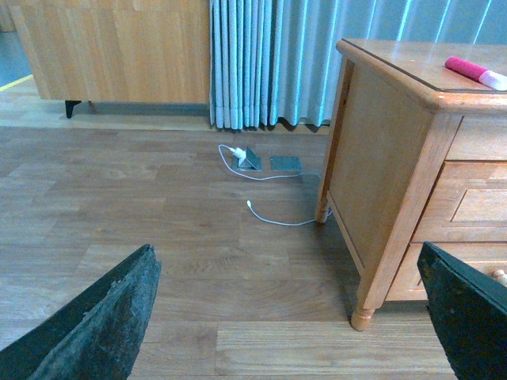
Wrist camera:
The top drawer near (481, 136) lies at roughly 41.1 centimeters from the camera.
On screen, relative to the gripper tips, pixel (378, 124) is higher.
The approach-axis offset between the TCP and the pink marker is 32.9 centimeters.
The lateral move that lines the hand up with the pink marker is 28.4 centimeters to the right.
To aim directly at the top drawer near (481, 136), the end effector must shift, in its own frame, down.
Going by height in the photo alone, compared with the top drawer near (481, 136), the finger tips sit lower.
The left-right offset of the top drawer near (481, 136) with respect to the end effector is 29.1 centimeters to the right.
